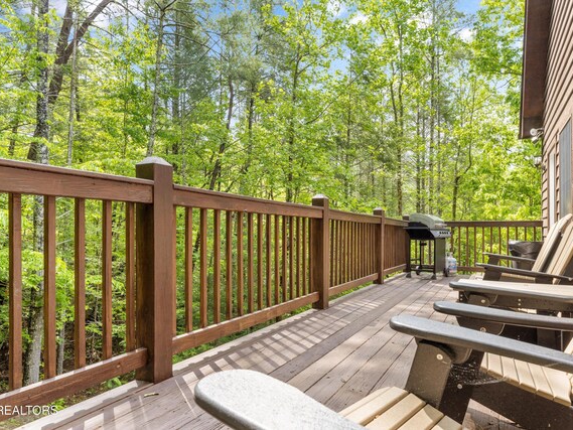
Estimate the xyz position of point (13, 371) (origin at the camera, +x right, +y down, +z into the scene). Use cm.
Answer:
(-106, 60, 155)

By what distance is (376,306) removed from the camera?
4396 mm

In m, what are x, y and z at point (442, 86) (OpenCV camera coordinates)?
(6.14, -5.07, 15.65)

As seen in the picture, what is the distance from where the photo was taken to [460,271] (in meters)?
7.95

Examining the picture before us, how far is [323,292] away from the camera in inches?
162

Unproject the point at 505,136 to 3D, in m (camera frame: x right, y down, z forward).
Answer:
(6.51, -2.34, 11.82)

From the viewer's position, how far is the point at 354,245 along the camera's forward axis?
17.1 feet

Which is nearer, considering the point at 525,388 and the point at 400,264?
the point at 525,388

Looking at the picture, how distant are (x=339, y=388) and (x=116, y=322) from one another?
10.2 metres

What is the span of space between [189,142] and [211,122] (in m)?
0.97

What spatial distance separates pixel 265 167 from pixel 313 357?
9.30 m

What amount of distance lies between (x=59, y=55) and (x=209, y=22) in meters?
3.85

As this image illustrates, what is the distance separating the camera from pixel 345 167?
1287 cm

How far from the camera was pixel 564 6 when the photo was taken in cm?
443

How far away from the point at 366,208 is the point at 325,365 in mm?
11850

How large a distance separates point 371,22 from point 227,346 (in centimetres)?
1365

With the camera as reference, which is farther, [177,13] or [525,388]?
[177,13]

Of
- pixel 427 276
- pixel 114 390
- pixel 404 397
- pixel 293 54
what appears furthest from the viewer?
pixel 293 54

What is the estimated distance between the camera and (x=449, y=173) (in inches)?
646

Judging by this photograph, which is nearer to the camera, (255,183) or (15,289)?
(15,289)

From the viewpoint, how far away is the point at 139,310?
2.11 meters

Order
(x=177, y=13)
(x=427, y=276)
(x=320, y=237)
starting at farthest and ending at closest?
(x=177, y=13) → (x=427, y=276) → (x=320, y=237)

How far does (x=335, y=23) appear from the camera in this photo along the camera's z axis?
1228cm
